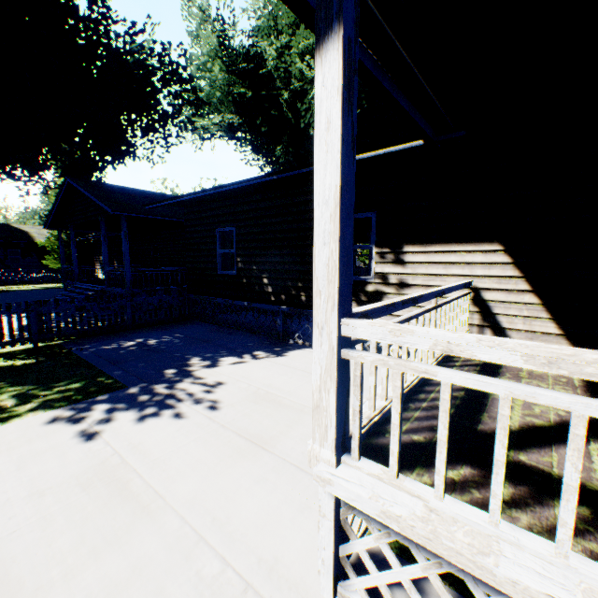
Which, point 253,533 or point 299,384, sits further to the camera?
point 299,384

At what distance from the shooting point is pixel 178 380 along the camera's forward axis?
20.0ft

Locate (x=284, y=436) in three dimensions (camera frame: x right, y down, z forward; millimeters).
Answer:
(-202, 1923, 4172)

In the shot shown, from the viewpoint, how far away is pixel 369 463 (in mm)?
1968

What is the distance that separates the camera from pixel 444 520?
62.6 inches

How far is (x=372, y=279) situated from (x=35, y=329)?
9357 millimetres

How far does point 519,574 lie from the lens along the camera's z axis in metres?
1.32

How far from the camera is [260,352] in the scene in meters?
7.97

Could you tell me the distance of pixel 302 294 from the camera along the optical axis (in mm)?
8453

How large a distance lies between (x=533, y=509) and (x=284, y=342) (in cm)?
743

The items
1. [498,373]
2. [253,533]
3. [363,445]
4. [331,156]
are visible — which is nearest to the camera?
[331,156]

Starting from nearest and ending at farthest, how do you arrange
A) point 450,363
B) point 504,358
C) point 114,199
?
1. point 504,358
2. point 450,363
3. point 114,199

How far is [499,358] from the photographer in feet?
4.61

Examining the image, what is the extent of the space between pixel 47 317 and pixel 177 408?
6620 mm

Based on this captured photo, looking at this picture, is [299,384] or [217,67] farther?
[217,67]

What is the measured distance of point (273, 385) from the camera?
5.89 metres

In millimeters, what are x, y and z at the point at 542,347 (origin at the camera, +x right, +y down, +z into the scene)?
(1066, 211, 1310)

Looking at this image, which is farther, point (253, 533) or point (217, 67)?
point (217, 67)

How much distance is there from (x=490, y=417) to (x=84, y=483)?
4285mm

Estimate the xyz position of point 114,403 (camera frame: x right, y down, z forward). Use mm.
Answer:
(-3175, 1793, 5145)

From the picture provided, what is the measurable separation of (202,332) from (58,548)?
783 centimetres

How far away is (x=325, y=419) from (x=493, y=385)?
104 cm

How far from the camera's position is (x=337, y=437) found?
2023 millimetres
